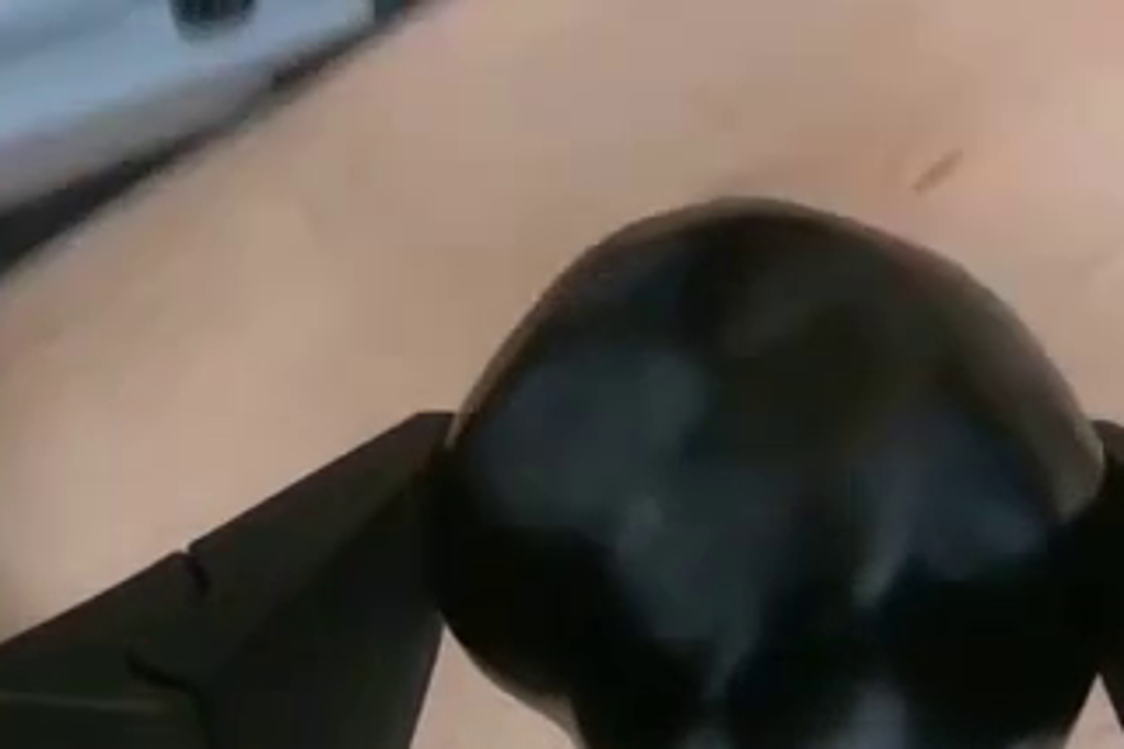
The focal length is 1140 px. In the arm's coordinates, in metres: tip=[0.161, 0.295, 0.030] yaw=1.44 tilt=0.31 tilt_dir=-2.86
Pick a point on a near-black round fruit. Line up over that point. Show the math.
Near-black round fruit: at (768, 519)
Spot straight below the gripper: (781, 459)
Offset right in the picture ≈ 0.001 m
Offset up in the picture ≈ 0.003 m
Picture right, in the arm's axes = (cos(yaw), sin(yaw)) = (cos(1.44), sin(1.44)) = (0.130, 0.991)
Picture up, in the arm's axes = (-sin(yaw), cos(yaw)) = (-0.991, 0.130)
Move = offset right × picture right + offset up × picture up = 0.001 × (0.130, 0.991) + 0.003 × (-0.991, 0.130) = (-0.003, 0.001) m
Target = tip + move = (0.161, 0.295) + (-0.003, 0.001) = (0.158, 0.296) m
Length of the move = √((-0.003)² + 0.001²) = 0.003 m
Lined up to begin with (within 0.02 m)? 0.003 < 0.02, so yes
